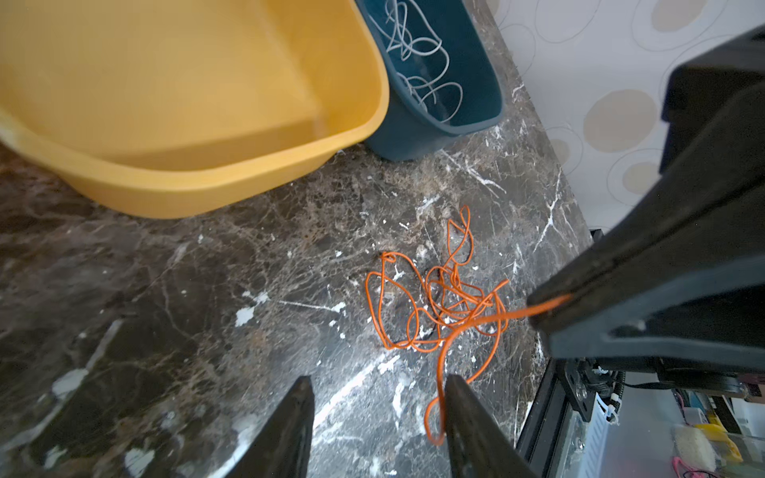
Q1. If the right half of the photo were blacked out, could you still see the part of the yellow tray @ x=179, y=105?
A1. yes

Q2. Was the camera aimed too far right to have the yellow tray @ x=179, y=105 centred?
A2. yes

